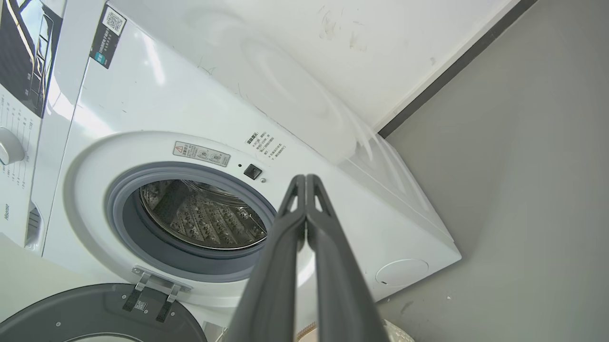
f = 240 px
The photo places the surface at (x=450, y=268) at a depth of 52 centimetres.
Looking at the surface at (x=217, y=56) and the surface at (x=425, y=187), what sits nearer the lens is the surface at (x=217, y=56).
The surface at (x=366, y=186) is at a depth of 39 centimetres.
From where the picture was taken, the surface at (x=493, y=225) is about 50 centimetres away.
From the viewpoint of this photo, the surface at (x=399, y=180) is 60 centimetres away.
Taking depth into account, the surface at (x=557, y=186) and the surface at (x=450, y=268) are 27 centimetres apart.
